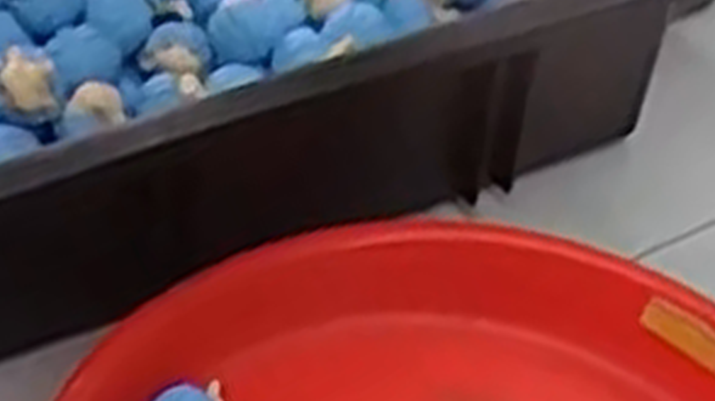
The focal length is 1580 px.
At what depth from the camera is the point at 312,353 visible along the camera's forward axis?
52.6 cm

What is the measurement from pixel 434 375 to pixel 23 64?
0.573 ft

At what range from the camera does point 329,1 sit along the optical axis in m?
0.60

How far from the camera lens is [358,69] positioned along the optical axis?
51.5 cm

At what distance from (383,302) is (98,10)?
15.3cm

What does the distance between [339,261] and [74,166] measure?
10.8cm

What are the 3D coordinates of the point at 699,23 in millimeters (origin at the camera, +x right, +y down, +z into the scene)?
(142, -74, 686)

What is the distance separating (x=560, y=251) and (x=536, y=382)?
0.05 m

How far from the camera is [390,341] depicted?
0.53 meters

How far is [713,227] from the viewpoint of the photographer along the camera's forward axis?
0.60 metres

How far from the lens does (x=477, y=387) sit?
0.53m

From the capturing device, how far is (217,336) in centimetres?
52.2

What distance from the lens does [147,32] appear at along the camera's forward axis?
586 millimetres

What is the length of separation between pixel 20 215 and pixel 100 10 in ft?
0.28

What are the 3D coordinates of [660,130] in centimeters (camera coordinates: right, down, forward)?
(11.8, -2.7, 63.6)

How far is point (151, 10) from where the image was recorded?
0.59 meters

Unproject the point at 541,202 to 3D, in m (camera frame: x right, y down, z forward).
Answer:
(0.068, 0.001, 0.601)
